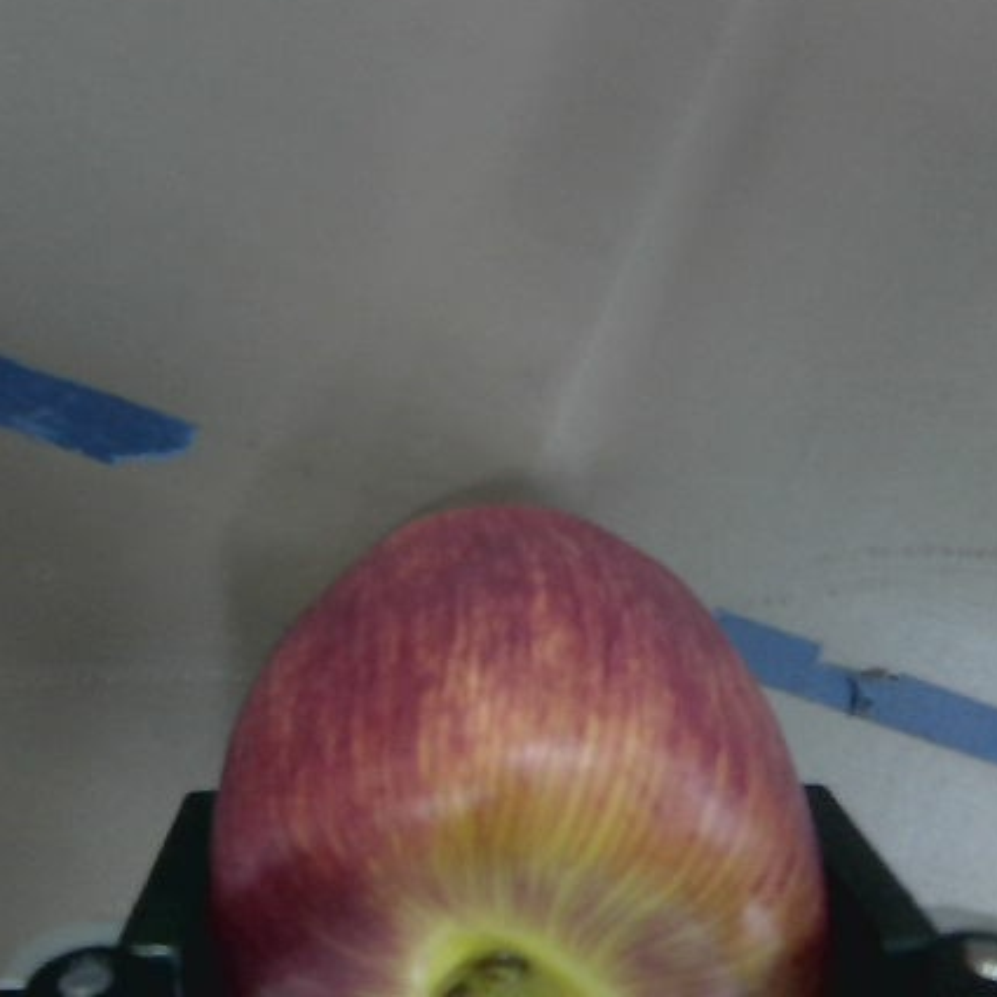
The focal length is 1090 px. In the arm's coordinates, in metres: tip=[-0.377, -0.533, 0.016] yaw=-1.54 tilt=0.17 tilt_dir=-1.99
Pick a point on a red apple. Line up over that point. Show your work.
Red apple: at (512, 780)
Going straight down, the gripper lands at: (476, 767)
Error right in the picture ≈ -0.009 m, ignoring height (the point only appears right of the landing spot because of the viewpoint)
Error up in the picture ≈ 0.032 m
Picture right, in the arm's axes = (cos(yaw), sin(yaw)) = (cos(-1.54), sin(-1.54)) = (0.031, -1.000)
Picture up, in the arm's axes = (-sin(yaw), cos(yaw)) = (1.000, 0.031)
Move = error right × picture right + error up × picture up = -0.009 × (0.031, -1.000) + 0.032 × (1.000, 0.031) = (0.032, 0.010) m
Goal = tip + move = (-0.377, -0.533) + (0.032, 0.010) = (-0.345, -0.523) m
Length of the move = √(0.032² + 0.010²) = 0.034 m
Lined up already (within 0.02 m)? 0.034 ≥ 0.02, so no
